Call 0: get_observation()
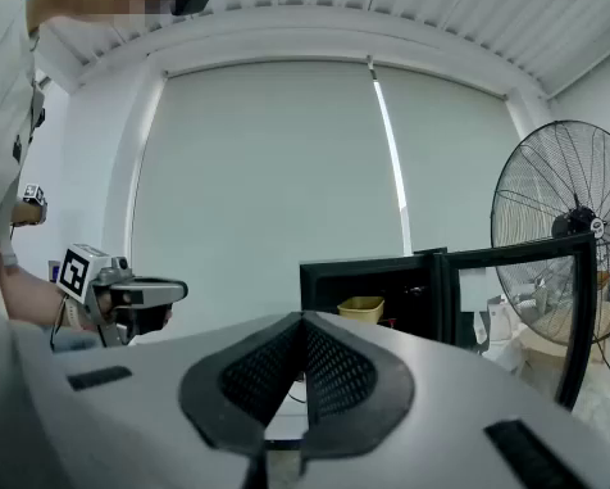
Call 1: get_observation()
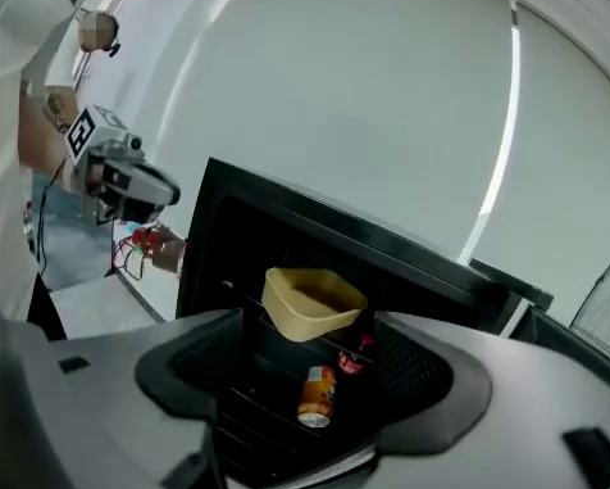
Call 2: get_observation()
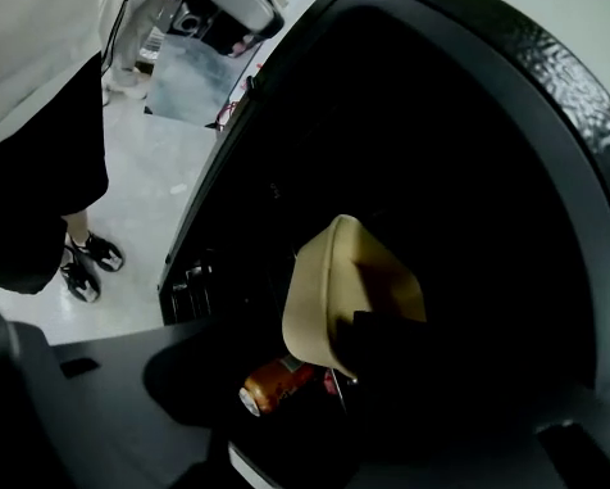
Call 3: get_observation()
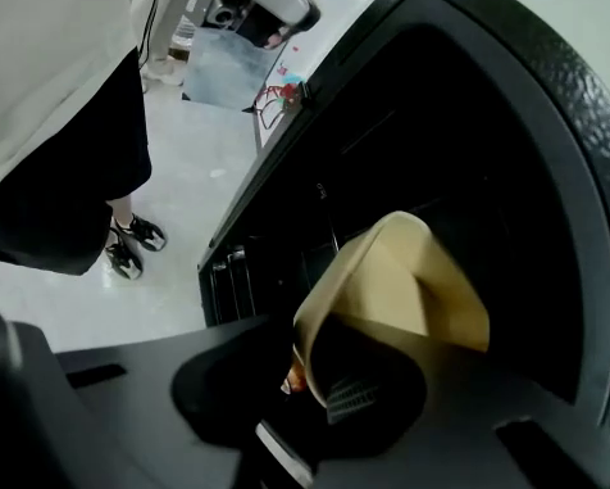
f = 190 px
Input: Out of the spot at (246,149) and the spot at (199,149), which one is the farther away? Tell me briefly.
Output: I'd go with the spot at (246,149).
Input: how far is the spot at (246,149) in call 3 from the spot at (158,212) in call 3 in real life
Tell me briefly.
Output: ~69.6 centimeters
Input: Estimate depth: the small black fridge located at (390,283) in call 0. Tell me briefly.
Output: About 63.9 centimeters.
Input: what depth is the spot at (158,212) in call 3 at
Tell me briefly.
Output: It's 82.9 centimeters away.
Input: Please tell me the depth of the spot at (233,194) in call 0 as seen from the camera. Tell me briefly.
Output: Close to 107.1 centimeters.
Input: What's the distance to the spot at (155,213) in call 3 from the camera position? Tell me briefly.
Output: About 82.0 centimeters.
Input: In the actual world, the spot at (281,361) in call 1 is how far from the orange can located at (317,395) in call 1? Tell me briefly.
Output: Best guess: 27.5 centimeters.
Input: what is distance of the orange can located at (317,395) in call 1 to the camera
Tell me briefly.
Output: 31.7 centimeters.
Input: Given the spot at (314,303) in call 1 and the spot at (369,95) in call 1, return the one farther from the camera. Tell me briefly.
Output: The spot at (369,95) in call 1.
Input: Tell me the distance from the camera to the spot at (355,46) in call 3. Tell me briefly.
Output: Somewhere near 7.2 centimeters.
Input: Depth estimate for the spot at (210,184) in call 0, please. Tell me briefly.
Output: It's roughly 107.0 centimeters from the lens.
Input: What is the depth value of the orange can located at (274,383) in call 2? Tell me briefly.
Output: Looks like 25.3 centimeters.
